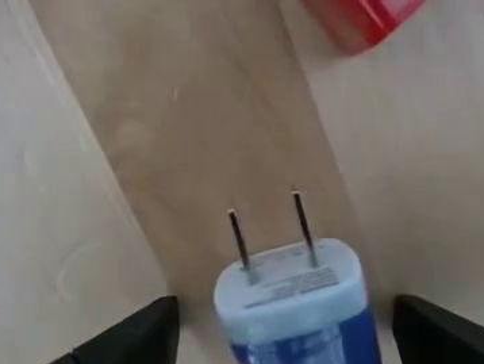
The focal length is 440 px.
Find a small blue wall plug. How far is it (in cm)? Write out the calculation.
Pixel: (303, 344)
Edge pixels: (230, 345), (368, 304)
Apparent size = √((368 − 230)² + (345 − 304)²) = 144 px
True size ≈ 2.8 cm
Distance from the camera = focal length × true size / apparent size = 440 × 2.8 / 144 = 8.6 cm
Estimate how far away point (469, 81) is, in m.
0.093
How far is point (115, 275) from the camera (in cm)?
10.6
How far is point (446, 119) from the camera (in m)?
0.095
